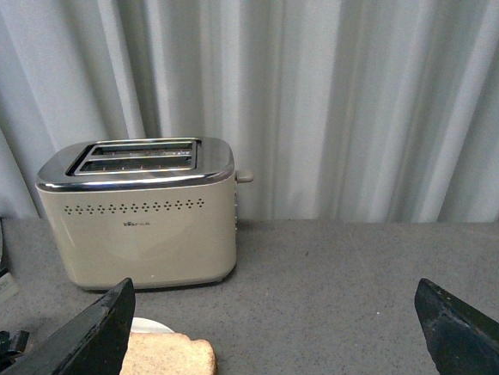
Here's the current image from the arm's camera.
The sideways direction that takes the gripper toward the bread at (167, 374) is left.
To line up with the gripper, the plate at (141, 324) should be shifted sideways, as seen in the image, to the right.
